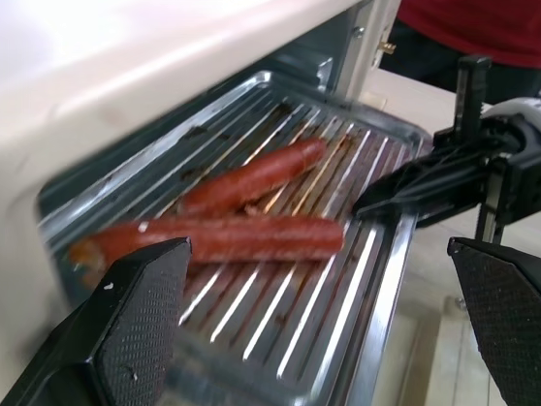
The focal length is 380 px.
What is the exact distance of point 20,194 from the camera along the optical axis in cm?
6.8

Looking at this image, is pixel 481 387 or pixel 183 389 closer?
pixel 183 389

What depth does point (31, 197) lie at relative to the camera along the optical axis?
0.069m

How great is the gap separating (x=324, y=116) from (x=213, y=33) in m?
0.189

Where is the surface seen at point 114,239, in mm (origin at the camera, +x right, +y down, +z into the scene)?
(-62, 15, 154)

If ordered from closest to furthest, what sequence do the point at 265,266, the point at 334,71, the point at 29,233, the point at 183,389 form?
the point at 29,233
the point at 183,389
the point at 265,266
the point at 334,71

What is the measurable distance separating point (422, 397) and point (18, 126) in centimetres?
24.5

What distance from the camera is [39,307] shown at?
0.247 ft

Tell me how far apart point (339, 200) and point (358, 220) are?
0.76 inches

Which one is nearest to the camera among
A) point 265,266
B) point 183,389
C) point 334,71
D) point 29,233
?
point 29,233

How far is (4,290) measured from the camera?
0.069m

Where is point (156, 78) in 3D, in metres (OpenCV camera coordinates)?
(-0.026, -0.028, 0.088)

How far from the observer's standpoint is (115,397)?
61 mm

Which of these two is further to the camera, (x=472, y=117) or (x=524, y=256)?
(x=472, y=117)

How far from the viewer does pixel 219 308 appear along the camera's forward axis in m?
0.158

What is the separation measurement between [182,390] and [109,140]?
90 mm

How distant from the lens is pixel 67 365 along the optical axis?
56 mm

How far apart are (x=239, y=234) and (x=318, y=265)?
4.1cm

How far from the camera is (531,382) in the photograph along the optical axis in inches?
2.57

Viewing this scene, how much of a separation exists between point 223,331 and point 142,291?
0.085 metres

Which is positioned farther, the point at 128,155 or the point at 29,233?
the point at 128,155

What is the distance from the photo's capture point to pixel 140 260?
0.081m

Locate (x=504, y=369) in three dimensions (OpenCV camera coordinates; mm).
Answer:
(47, 33, 73)
